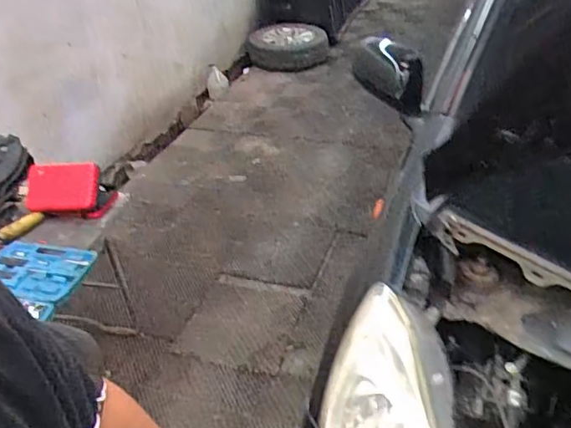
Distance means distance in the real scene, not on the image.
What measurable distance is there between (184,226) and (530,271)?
6.531ft

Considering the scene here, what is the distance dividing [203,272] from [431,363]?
1653 mm

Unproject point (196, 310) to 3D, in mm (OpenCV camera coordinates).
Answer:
(-362, 391, 2297)

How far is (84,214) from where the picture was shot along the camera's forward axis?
1743 millimetres

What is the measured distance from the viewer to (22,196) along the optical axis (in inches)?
70.89

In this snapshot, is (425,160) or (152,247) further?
(152,247)

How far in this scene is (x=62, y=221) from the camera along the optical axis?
176.0cm

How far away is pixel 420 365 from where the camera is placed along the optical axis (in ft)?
3.038

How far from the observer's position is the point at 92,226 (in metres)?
1.730

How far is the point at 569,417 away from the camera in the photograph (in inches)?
37.16

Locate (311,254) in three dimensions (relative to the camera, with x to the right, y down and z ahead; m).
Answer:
(0.115, 0.180, 2.489)

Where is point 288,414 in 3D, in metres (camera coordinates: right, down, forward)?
(0.008, 0.639, 1.797)

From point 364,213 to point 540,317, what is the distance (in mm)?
1546

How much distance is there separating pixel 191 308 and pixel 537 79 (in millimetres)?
1843

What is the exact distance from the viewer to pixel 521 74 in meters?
0.736

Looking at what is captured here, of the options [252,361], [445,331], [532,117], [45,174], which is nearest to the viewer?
[532,117]

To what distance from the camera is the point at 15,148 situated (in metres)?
2.094

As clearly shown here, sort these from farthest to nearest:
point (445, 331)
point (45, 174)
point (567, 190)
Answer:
point (45, 174), point (445, 331), point (567, 190)

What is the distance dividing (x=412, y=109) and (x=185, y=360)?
3.860 feet

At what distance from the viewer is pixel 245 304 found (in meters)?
2.282

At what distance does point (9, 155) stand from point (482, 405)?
72.03 inches

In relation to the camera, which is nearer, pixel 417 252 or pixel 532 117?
pixel 532 117

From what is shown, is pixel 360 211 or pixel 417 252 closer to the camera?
pixel 417 252
